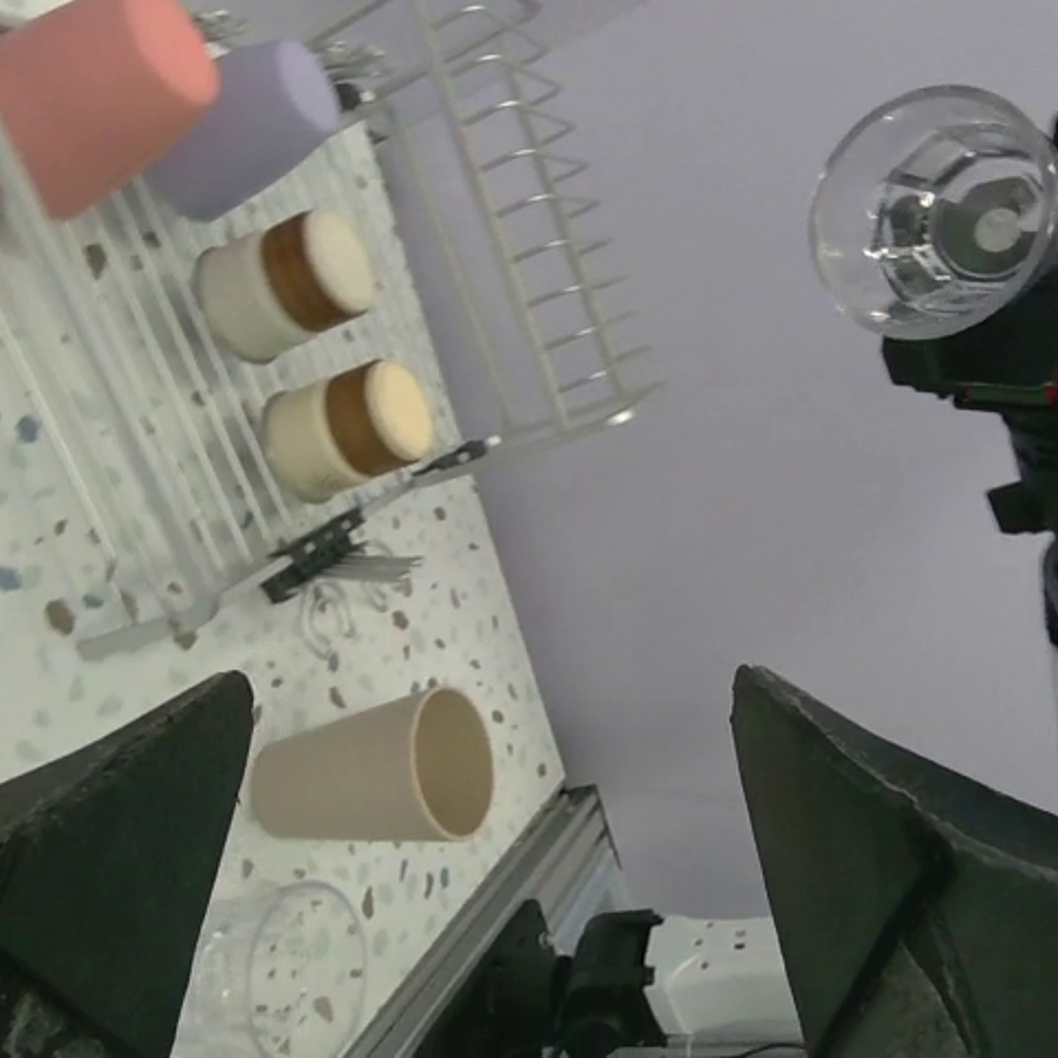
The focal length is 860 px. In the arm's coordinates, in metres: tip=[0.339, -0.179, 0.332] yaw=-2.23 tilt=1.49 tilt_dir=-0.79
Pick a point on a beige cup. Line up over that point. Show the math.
Beige cup: at (371, 765)
Going straight down, the gripper lands: left of the picture
Gap right in the picture ≈ 0.240 m
Gap up in the picture ≈ 0.090 m
Picture right, in the arm's axes = (cos(yaw), sin(yaw)) = (cos(-2.23), sin(-2.23)) = (-0.612, -0.790)
Picture up, in the arm's axes = (-sin(yaw), cos(yaw)) = (0.790, -0.612)
Move = gap right × picture right + gap up × picture up = 0.240 × (-0.612, -0.790) + 0.090 × (0.790, -0.612) = (-0.076, -0.245) m
New position = tip + move = (0.339, -0.179) + (-0.076, -0.245) = (0.263, -0.424) m
Length of the move = √((-0.076)² + (-0.245)²) = 0.257 m
Lined up already (within 0.02 m)? 0.257 ≥ 0.02, so no
